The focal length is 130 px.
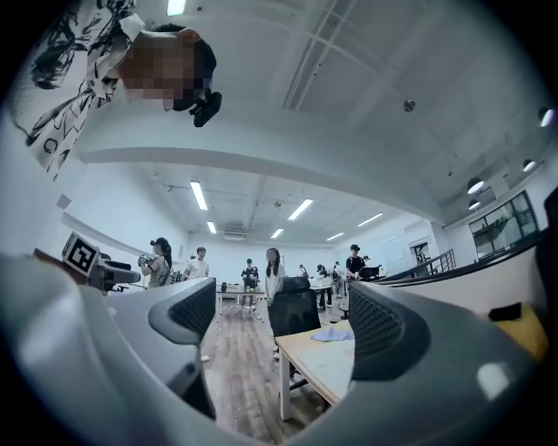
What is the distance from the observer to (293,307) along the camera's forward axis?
120.1 centimetres

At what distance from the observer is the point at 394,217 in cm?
425.2

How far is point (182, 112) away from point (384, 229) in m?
6.61

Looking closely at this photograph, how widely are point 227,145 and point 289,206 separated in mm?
3664

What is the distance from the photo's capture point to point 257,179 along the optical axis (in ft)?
10.53

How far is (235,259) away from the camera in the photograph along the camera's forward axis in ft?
17.25

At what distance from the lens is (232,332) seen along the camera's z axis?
6.724ft

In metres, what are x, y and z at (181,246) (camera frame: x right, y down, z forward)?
(-3.881, 1.139, 4.469)

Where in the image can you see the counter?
(319,365)

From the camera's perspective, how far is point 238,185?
333.4 centimetres

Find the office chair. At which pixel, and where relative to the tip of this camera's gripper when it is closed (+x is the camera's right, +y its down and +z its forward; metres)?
[293,315], offset (0.142, 0.930, 1.043)

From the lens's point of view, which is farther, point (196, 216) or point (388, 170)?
point (196, 216)

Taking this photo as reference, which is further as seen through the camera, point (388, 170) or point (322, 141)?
point (388, 170)

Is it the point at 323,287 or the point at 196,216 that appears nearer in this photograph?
the point at 323,287

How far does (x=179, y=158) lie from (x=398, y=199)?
3.11m

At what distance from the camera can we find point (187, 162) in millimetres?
1071

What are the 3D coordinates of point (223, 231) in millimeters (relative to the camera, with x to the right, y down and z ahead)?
(-2416, 561, 5399)

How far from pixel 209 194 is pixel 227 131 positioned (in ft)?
9.50

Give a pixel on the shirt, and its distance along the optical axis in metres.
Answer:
(334, 334), 0.670 metres

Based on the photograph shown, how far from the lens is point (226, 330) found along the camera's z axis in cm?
209.7
